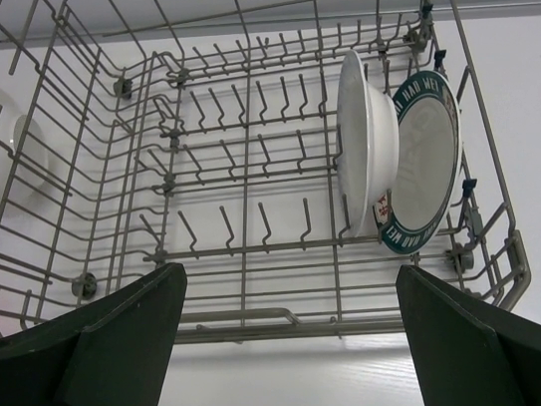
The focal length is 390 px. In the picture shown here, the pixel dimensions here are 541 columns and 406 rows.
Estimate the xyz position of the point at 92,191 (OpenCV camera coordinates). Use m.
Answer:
(-0.263, -0.017, 0.594)

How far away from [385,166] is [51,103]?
0.620 metres

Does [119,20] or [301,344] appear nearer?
[301,344]

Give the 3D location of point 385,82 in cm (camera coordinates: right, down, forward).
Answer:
(16.1, -16.9, 54.5)

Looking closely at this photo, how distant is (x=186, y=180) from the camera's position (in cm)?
55.9

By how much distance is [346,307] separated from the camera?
0.437 m

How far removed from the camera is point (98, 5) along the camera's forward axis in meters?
0.754

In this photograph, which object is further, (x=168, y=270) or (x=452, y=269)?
(x=452, y=269)

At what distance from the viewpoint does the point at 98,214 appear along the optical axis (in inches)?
22.48

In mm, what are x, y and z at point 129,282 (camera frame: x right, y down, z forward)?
(-181, 103, 511)

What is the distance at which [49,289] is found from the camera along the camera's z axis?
1.778ft

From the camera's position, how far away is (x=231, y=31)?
2.263 ft

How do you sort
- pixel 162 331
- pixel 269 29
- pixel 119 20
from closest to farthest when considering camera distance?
pixel 162 331 → pixel 269 29 → pixel 119 20

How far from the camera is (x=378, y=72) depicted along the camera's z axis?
558mm

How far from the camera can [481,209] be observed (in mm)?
459

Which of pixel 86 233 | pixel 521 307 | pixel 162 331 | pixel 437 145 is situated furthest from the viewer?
pixel 86 233

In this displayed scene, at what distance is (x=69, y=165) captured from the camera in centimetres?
56.6

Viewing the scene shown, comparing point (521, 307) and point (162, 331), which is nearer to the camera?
point (162, 331)

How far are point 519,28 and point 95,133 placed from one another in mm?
674

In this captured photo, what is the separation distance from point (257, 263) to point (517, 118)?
393 mm

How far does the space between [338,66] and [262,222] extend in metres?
0.266

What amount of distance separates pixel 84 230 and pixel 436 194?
0.470 metres

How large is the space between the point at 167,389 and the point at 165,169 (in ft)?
0.936
